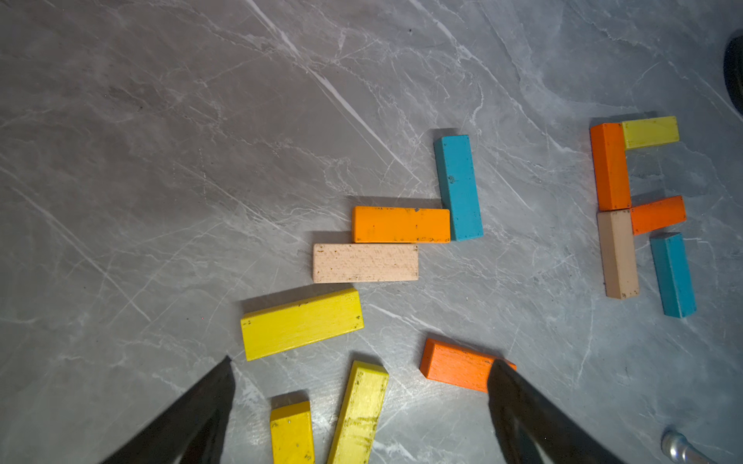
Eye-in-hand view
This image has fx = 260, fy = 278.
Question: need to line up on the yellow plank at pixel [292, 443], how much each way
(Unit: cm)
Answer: Shift 5.2 cm left and 12.9 cm down.

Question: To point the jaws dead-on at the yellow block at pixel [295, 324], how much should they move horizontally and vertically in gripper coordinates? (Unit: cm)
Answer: Move the gripper 5.1 cm left and 5.9 cm down.

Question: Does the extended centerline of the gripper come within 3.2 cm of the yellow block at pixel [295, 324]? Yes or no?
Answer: no

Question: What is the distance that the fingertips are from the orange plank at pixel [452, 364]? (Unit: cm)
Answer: About 16.2 cm straight-line.

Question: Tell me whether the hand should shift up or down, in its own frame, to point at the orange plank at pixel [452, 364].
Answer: In the gripper's frame, the vertical direction toward the orange plank at pixel [452, 364] is down.

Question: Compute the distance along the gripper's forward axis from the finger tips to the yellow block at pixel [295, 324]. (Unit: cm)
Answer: About 8.0 cm along the axis.

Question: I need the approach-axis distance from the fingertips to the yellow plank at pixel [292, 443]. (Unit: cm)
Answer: 4.1 cm or so.

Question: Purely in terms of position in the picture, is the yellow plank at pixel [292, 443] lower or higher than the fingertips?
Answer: In the picture, the yellow plank at pixel [292, 443] appears lower than the fingertips.

